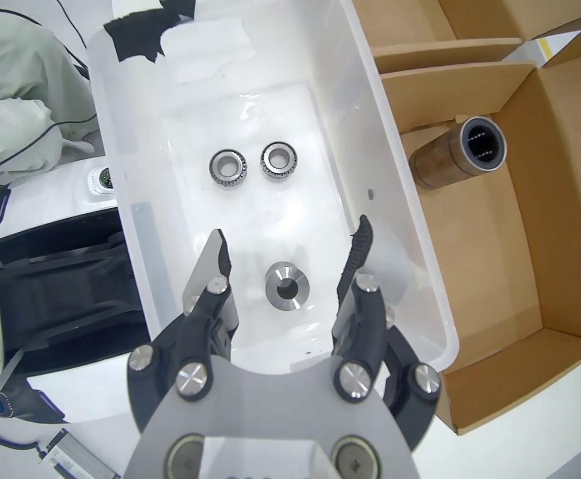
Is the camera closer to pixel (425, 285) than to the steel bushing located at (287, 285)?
yes
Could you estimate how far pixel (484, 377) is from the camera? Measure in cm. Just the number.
21.1
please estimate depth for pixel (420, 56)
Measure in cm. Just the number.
18.3
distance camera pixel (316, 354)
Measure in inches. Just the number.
9.1
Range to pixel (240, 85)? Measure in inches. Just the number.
9.0
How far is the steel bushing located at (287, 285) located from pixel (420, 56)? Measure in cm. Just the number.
24.0
